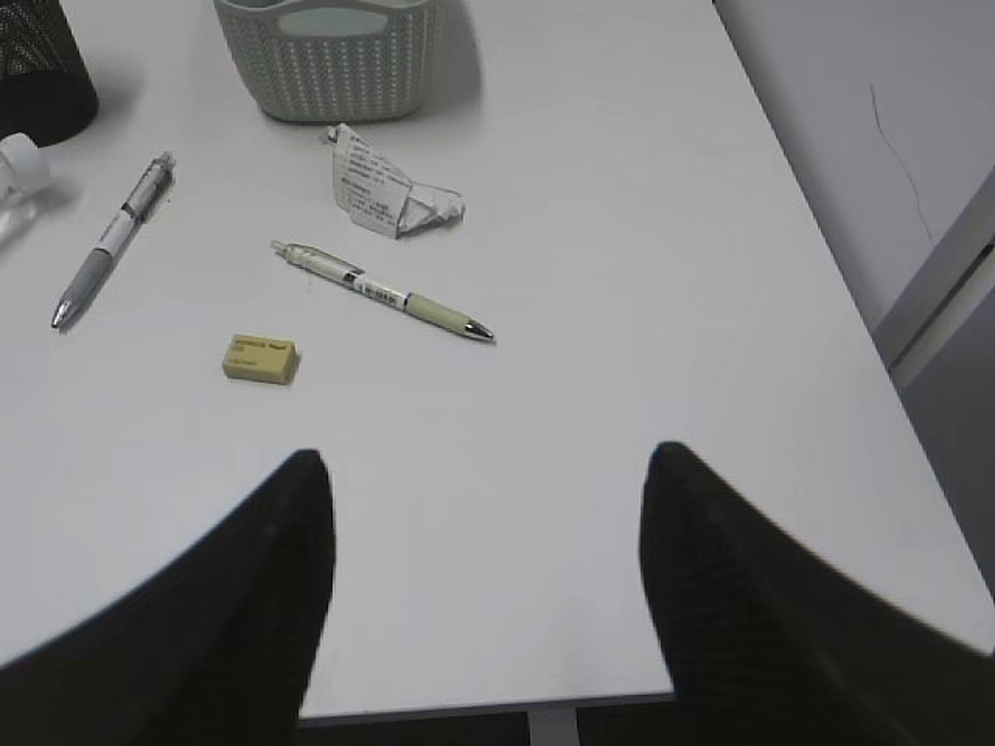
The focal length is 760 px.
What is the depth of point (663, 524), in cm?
10.9
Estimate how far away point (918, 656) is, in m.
0.07
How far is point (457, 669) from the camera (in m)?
0.32
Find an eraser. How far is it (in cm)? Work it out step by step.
Pixel: (257, 358)
Opposite edges: (225, 355), (296, 364)
Span in the image = sqrt((296 - 225)^2 + (364 - 355)^2) = 72 px
Physical span ≈ 3.6 cm
Distance = focal length * physical span / span in the image = 760 * 3.6 / 72 = 38.0 cm
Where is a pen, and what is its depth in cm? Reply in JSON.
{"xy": [153, 182], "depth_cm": 47.6}
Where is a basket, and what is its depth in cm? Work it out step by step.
Pixel: (319, 61)
Opposite edges: (235, 61), (436, 61)
Span in the image = 436 - 235 = 201 px
Physical span ≈ 12.8 cm
Distance = focal length * physical span / span in the image = 760 * 12.8 / 201 = 48.4 cm
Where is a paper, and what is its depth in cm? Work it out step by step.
Pixel: (378, 195)
Opposite edges: (363, 225), (397, 168)
Span in the image = sqrt((397 - 363)^2 + (225 - 168)^2) = 66 px
Physical span ≈ 4.1 cm
Distance = focal length * physical span / span in the image = 760 * 4.1 / 66 = 47.2 cm
